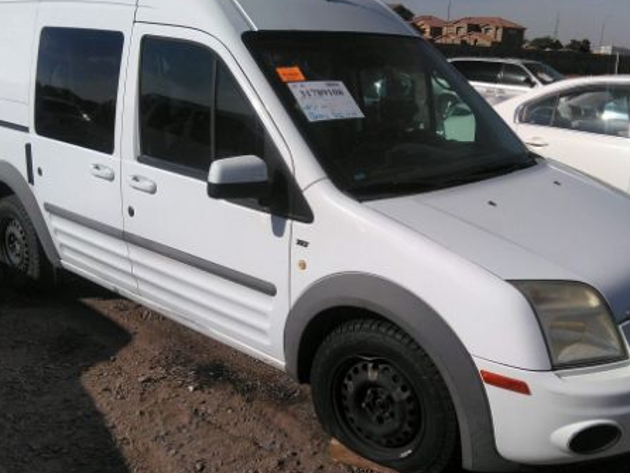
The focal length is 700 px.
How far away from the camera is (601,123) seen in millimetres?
5778

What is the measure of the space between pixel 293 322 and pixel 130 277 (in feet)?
4.14

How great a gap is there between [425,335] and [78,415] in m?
1.89

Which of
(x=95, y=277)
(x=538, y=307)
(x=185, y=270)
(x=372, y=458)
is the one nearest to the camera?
(x=538, y=307)

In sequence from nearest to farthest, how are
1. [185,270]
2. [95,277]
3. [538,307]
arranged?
[538,307], [185,270], [95,277]

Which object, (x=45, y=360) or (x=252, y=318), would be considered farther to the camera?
(x=45, y=360)

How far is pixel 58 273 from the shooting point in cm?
467

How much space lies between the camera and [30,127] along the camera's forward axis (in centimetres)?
436

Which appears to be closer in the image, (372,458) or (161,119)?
(372,458)

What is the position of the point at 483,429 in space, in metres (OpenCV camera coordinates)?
(0.60, 0.69, 2.47)

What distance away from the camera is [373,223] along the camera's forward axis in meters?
2.64

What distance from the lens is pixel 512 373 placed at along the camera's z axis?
2342 millimetres

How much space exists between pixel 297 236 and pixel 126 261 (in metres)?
1.33

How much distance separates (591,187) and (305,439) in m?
1.83

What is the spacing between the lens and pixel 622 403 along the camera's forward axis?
2.32 meters

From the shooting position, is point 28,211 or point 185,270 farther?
point 28,211

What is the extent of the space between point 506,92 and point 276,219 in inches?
333

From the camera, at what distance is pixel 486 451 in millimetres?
2490

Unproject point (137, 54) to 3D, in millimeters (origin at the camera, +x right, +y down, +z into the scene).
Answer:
(-875, -902, 3564)

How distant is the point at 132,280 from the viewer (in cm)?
385

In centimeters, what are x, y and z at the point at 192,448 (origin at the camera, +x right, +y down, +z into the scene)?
(-55, 95, 316)

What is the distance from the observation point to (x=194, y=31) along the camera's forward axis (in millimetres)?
3261

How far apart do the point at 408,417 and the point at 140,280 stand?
1.73 meters
